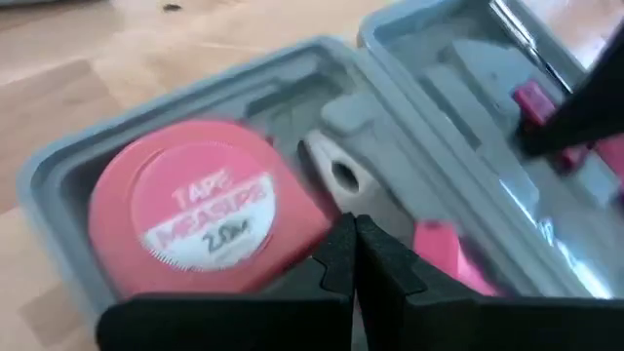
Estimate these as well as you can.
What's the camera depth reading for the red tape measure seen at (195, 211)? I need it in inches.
3.4
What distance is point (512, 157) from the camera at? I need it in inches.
5.8
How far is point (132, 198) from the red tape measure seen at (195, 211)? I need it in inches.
0.7
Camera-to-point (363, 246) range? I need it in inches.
3.3
